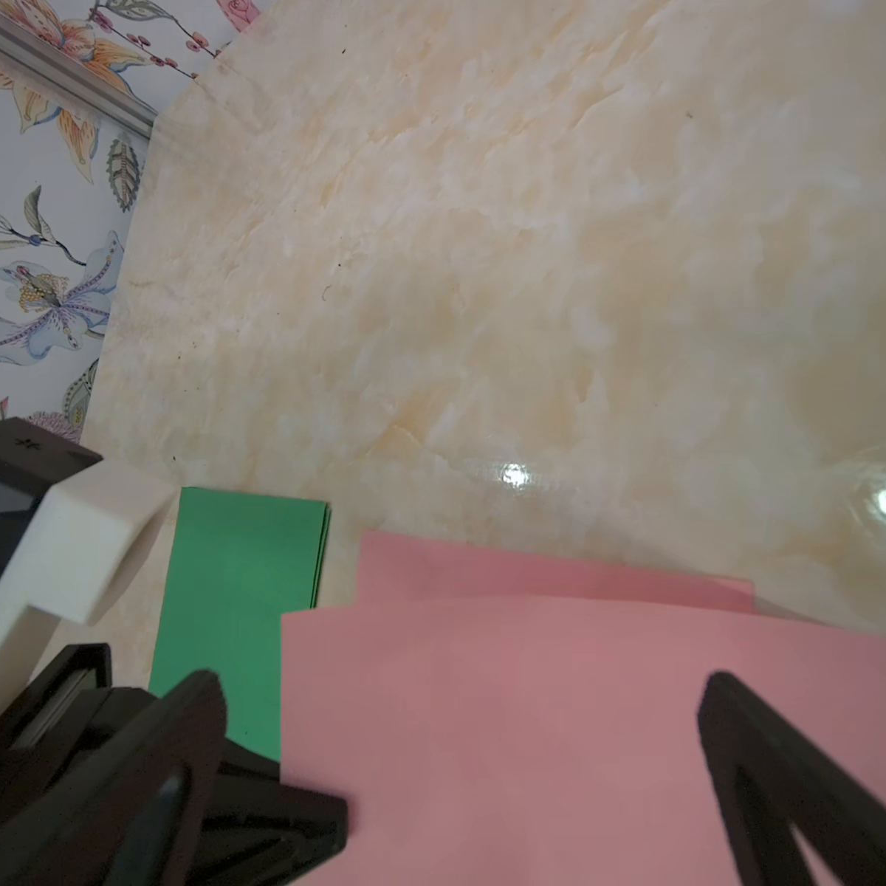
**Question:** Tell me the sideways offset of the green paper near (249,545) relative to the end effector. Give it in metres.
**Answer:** 0.147 m left

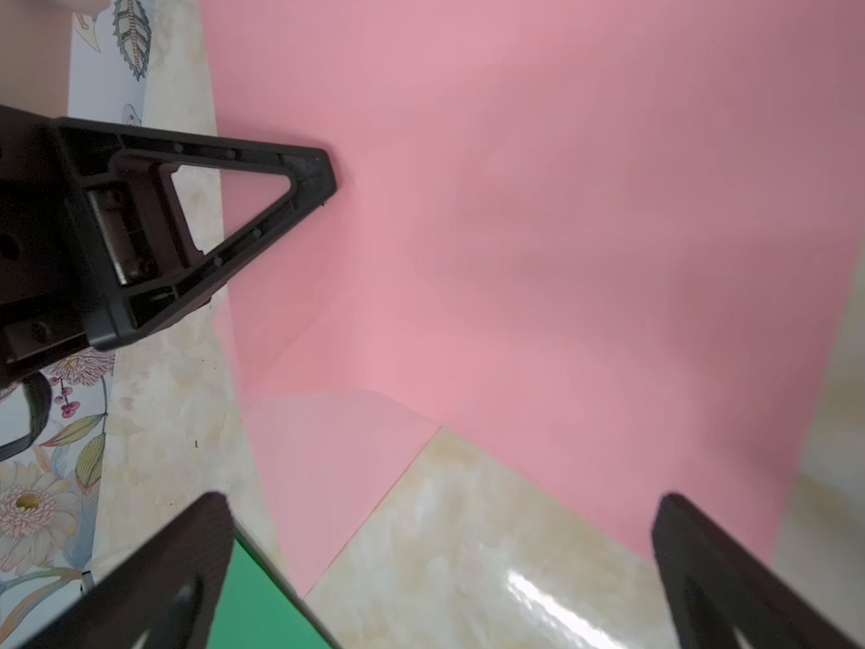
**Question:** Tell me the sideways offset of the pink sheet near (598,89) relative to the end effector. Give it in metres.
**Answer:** 0.046 m right

